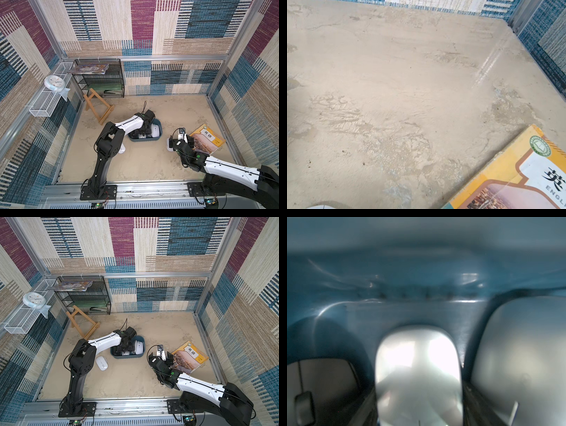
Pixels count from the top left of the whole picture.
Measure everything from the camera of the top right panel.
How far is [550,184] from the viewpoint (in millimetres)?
292

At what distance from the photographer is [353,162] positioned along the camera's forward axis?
0.750ft

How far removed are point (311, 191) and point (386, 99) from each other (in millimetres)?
164

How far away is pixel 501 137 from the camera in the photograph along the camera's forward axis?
13.18 inches

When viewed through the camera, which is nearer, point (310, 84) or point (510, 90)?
point (310, 84)

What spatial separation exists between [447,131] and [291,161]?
0.691 feet

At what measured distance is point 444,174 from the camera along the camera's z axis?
26.3 cm

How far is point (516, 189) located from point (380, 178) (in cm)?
15.8

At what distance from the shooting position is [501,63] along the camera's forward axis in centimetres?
46.8

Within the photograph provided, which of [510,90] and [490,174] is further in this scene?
[510,90]

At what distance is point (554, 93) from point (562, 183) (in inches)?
7.54

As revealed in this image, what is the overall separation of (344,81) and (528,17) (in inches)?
20.64

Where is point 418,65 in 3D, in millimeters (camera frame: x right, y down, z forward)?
(-18, -65, 386)

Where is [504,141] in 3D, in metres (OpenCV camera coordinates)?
(0.105, 0.050, 0.332)

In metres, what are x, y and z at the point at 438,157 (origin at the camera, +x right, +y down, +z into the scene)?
(0.013, 0.064, 0.276)

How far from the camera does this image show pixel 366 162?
0.235 meters

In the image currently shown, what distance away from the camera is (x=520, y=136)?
32.6 cm

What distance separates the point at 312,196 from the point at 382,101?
0.519 ft

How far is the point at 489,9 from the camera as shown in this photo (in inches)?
24.36

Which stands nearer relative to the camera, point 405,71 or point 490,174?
point 490,174

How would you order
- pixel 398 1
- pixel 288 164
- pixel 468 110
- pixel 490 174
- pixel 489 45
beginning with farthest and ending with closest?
pixel 398 1
pixel 489 45
pixel 468 110
pixel 490 174
pixel 288 164

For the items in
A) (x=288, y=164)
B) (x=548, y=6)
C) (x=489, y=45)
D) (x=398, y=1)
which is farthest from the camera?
(x=548, y=6)

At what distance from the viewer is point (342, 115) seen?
26.5 cm
